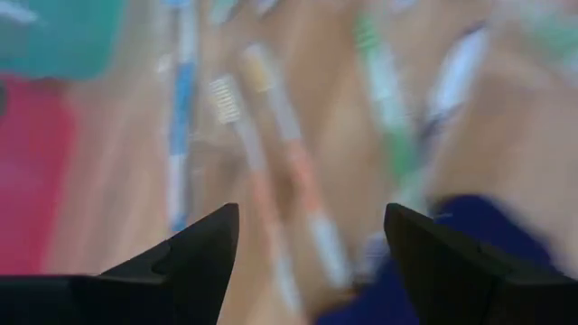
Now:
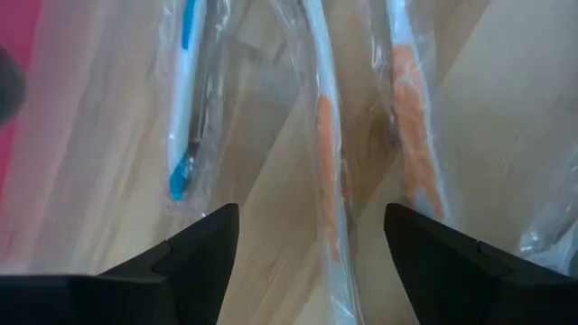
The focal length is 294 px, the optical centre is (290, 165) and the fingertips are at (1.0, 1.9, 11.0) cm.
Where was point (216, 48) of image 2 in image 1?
[195, 149]
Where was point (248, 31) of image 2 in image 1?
[213, 138]
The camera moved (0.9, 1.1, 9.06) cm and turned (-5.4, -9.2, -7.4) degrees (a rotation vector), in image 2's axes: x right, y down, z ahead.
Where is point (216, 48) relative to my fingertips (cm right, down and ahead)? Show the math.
Match in image 1: (195, 149)
Lens distortion: small
Without the rotation = (195, 149) rotated by (5.4, 9.2, 7.4) degrees = (249, 113)
Disparity in y = 113 - 48 = 65 px
Pixels from centre = 113 - 165 = -52 px
Depth = (focal length * move down - pixels from centre * move ahead) / disparity = (294 * 1.1 - (-52) * 9.06) / 65 = (323.4 - (-471.12)) / 65 = 794.52 / 65 = 12.2 cm
Right of the camera = (x - centre x) * depth / focal length = (216 - 290) * 12.2 / 294 = -3.1 cm
Down from the camera = (y - centre y) * depth / focal length = (48 - 165) * 12.2 / 294 = -4.9 cm
From the fingertips = (right, down, depth) - fingertips = (-3.1, -4.9, 12.2) - (1.0, 1.9, 11.0) = (-4.1, -6.8, 1.2) cm
Between the fingers? no
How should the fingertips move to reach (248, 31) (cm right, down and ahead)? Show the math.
Match in image 1: (213, 138)
Lens distortion: small
Without the rotation = (213, 138) rotated by (5.4, 9.2, 7.4) degrees = (267, 104)
Disparity in y = 104 - 31 = 73 px
Pixels from centre = 104 - 165 = -61 px
Depth = (focal length * move down - pixels from centre * move ahead) / disparity = (294 * 1.1 - (-61) * 9.06) / 73 = (323.4 - (-552.66)) / 73 = 876.06 / 73 = 12.0 cm
Right of the camera = (x - centre x) * depth / focal length = (248 - 290) * 12.0 / 294 = -1.7 cm
Down from the camera = (y - centre y) * depth / focal length = (31 - 165) * 12.0 / 294 = -5.5 cm
From the fingertips = (right, down, depth) - fingertips = (-1.7, -5.5, 12.0) - (1.0, 1.9, 11.0) = (-2.7, -7.4, 1.0) cm
Between the fingers? no
